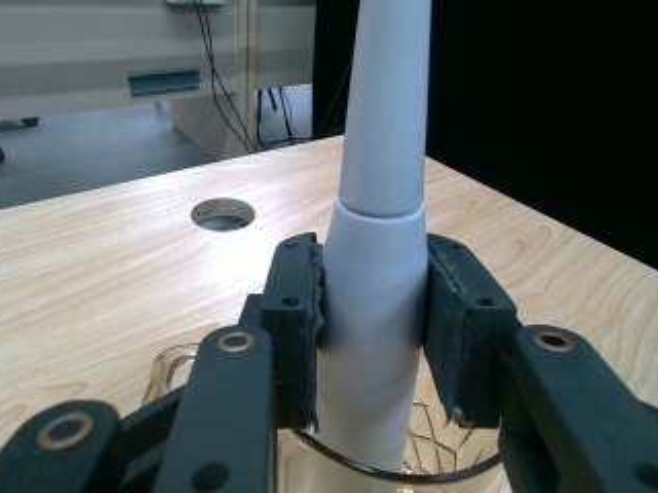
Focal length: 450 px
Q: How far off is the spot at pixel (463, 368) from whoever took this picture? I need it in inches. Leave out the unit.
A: 3.1
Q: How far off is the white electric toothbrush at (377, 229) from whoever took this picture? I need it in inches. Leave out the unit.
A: 3.5
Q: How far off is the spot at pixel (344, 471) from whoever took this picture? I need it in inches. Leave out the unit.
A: 2.9
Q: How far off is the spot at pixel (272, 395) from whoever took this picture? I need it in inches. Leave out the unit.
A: 2.4
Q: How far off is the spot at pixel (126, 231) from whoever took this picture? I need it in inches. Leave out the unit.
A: 12.5
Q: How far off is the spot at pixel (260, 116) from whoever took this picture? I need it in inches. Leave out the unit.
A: 64.9
